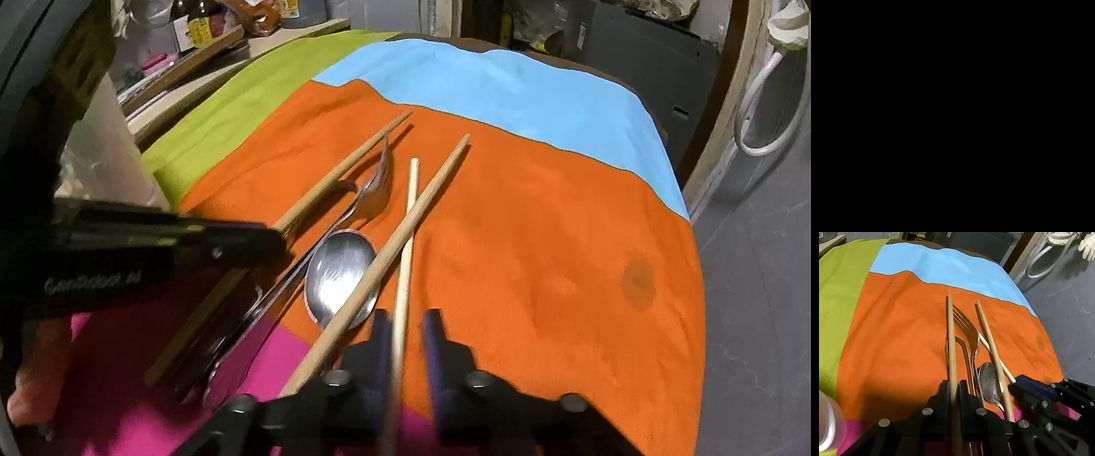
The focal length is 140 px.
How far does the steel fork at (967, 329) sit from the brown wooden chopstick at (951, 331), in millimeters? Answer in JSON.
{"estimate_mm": 26}
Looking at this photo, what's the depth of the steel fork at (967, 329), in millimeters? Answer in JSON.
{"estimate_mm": 171}
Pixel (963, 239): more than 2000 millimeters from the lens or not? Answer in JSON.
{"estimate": false}
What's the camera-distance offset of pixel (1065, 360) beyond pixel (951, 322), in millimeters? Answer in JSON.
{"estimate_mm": 410}
